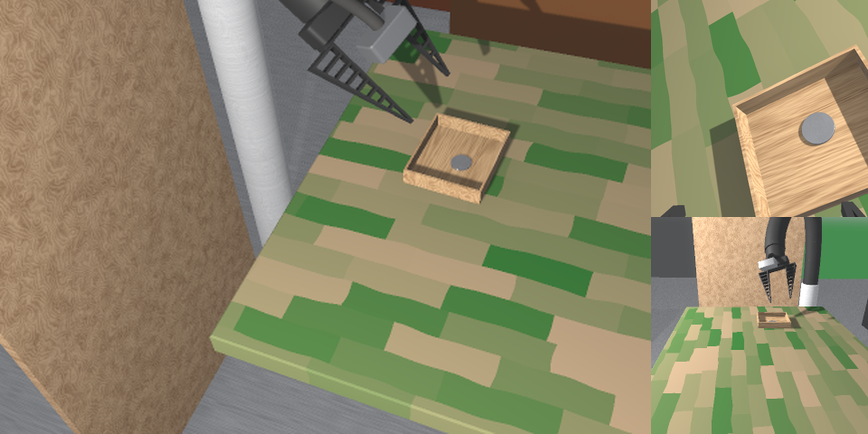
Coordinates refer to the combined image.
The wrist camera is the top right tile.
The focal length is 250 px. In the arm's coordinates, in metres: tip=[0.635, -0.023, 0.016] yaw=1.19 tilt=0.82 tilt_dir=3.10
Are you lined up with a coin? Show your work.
Coin: at (818, 128)
Where the gripper would land if it went straight down: (795, 213)
Error right in the picture ≈ 0.014 m
Error up in the picture ≈ 0.053 m
Picture right, in the arm's axes = (cos(yaw), sin(yaw)) = (cos(1.19), sin(1.19)) = (0.372, 0.928)
Picture up, in the arm's axes = (-sin(yaw), cos(yaw)) = (-0.928, 0.372)
Move = error right × picture right + error up × picture up = 0.014 × (0.372, 0.928) + 0.053 × (-0.928, 0.372) = (-0.044, 0.033) m
Target = tip + move = (0.635, -0.023) + (-0.044, 0.033) = (0.591, 0.010) m
Distance to move = √((-0.044)² + 0.033²) = 0.055 m
Lined up (within 0.02 m)? 0.055 ≥ 0.02, so no
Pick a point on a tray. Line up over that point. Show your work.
Tray: at (836, 161)
Where the gripper would land if it went straight down: (795, 213)
Error right in the picture ≈ 0.023 m
Error up in the picture ≈ 0.030 m
Picture right, in the arm's axes = (cos(yaw), sin(yaw)) = (cos(1.19), sin(1.19)) = (0.372, 0.928)
Picture up, in the arm's axes = (-sin(yaw), cos(yaw)) = (-0.928, 0.372)
Move = error right × picture right + error up × picture up = 0.023 × (0.372, 0.928) + 0.030 × (-0.928, 0.372) = (-0.019, 0.033) m
Target = tip + move = (0.635, -0.023) + (-0.019, 0.033) = (0.616, 0.010) m
Distance to move = √((-0.019)² + 0.033²) = 0.038 m
Lined up to begin with (within 0.02 m)? 0.038 ≥ 0.02, so no
